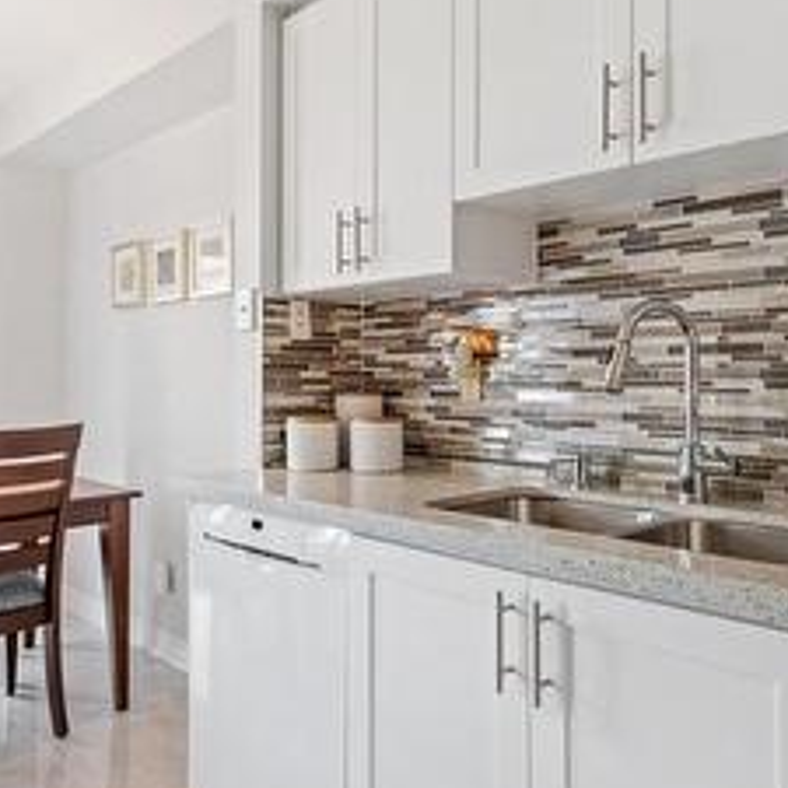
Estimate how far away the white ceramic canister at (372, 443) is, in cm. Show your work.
Opposite edges: (377, 418), (377, 474)
Actual size ≈ 14.5 cm
Apparent size = 474 − 418 = 56 px
Focal length ≈ 870 px
Distance from the camera = focal length × actual size ÷ apparent size = 870 × 14.5 ÷ 56 = 225.3 cm
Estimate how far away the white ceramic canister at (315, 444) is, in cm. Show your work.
Opposite edges: (310, 415), (310, 473)
Actual size ≈ 14.8 cm
Apparent size = 473 − 415 = 58 px
Distance from the camera = focal length × actual size ÷ apparent size = 870 × 14.8 ÷ 58 = 222.0 cm
